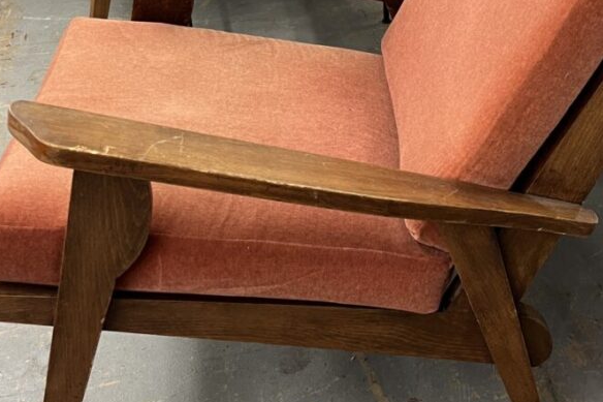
Q1. Tell me the distance from the camera to the salmon velvet seat cushion at pixel (201, 217). I need it in m.
A1. 1.89 m

